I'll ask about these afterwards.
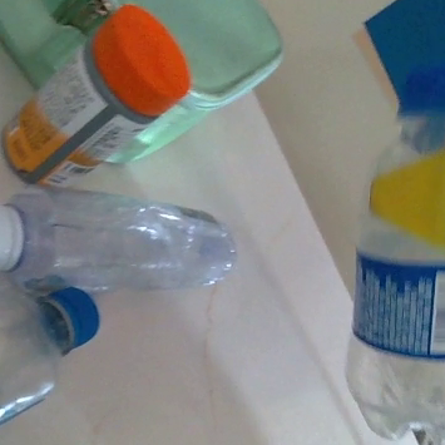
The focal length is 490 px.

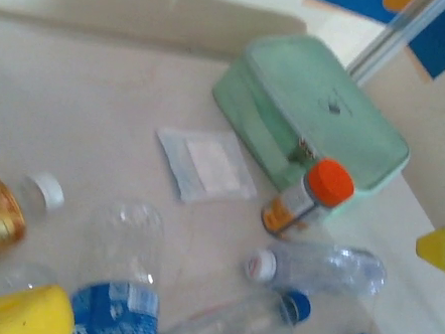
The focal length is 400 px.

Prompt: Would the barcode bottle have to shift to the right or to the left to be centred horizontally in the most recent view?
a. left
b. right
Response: b.

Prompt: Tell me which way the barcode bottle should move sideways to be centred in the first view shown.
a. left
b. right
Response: a.

